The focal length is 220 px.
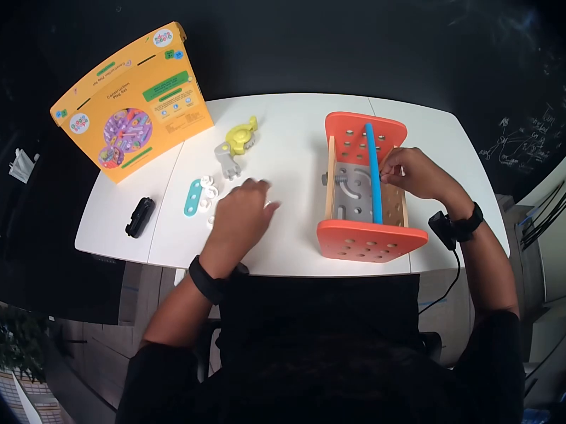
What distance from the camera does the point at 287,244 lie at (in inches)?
16.72

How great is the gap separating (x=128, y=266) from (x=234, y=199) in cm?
109.8

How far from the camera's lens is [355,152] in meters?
0.46

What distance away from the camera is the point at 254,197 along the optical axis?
12.76 inches

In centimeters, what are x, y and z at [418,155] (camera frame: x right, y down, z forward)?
(21.9, -9.4, 29.4)

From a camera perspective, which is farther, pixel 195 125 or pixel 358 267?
pixel 195 125

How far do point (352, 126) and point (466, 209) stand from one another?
0.27m

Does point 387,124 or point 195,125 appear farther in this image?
point 195,125

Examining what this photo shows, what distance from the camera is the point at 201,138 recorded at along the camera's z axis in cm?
59.7

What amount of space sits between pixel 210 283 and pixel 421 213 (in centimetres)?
47.2

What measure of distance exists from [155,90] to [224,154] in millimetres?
263

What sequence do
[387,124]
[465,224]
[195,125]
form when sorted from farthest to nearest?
[195,125], [387,124], [465,224]

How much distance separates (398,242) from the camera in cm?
29.7

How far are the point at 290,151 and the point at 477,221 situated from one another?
45.2 centimetres

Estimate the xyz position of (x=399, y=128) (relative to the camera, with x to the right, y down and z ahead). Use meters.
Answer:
(0.237, -0.171, 0.373)

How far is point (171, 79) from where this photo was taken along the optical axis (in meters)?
0.42

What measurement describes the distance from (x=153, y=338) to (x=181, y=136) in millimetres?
552

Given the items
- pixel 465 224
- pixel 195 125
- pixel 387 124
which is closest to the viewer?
pixel 465 224

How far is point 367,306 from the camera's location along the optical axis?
1.304 ft

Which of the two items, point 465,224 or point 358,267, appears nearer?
point 465,224

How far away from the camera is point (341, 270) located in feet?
1.30

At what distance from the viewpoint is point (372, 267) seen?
39.6 centimetres

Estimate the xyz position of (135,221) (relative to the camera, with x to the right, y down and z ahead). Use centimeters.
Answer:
(-38.9, 2.4, 47.6)
